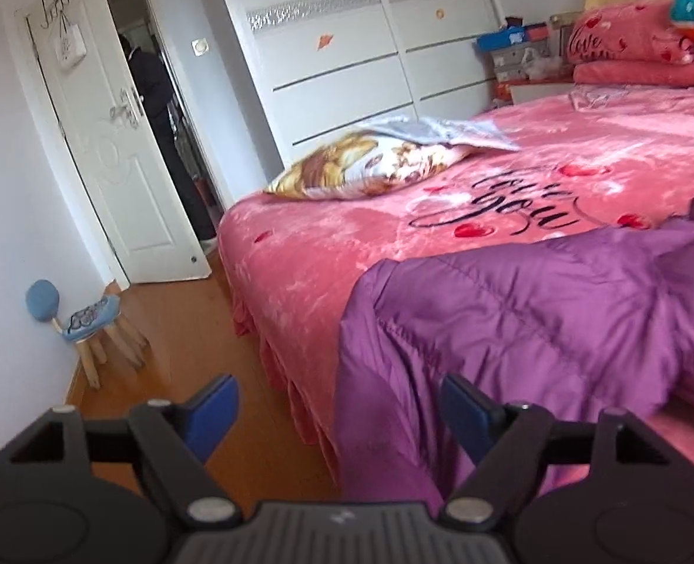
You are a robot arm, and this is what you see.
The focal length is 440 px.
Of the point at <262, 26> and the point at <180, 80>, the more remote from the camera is the point at <180, 80>.
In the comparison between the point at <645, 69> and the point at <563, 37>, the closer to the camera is the point at <645, 69>.
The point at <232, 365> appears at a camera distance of 136cm.
